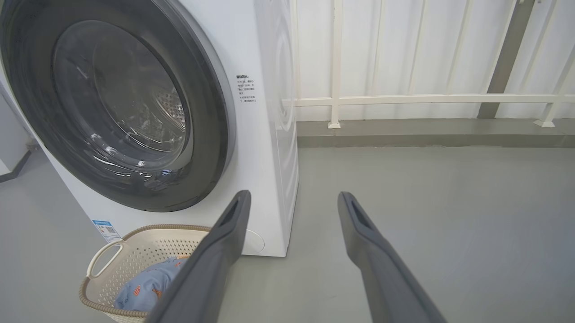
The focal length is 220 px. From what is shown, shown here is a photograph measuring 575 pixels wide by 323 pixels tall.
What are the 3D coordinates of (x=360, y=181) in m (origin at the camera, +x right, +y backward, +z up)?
(0.302, -0.903, -0.086)

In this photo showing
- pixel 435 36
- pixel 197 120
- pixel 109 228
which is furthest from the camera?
pixel 435 36

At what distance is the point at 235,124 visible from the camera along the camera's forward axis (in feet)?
1.33

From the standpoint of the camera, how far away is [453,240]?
61.2 centimetres

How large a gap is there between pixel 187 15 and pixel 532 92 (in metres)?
1.49

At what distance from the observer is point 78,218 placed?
845 mm

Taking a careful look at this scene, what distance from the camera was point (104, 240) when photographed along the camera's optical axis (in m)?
0.73

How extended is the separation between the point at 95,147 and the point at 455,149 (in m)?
1.35

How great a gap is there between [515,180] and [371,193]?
1.801ft

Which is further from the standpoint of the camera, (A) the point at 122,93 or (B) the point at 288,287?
(B) the point at 288,287

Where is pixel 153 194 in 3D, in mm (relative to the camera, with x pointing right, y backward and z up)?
(-294, -492, -76)

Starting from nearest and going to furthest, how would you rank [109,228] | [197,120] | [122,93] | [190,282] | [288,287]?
[190,282]
[197,120]
[122,93]
[288,287]
[109,228]

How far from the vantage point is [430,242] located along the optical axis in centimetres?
61.4

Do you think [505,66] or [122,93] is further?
[505,66]

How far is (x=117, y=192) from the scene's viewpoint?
0.51 meters

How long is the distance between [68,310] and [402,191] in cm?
104.9

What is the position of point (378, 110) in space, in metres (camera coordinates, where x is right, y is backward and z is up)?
(0.525, -1.277, 0.285)

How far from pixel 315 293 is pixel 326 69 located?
100.0cm

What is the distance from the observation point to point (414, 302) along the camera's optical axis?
55mm

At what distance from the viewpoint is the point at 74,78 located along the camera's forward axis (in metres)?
0.44

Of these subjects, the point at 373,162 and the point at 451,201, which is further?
the point at 373,162

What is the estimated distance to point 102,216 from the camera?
2.011 feet
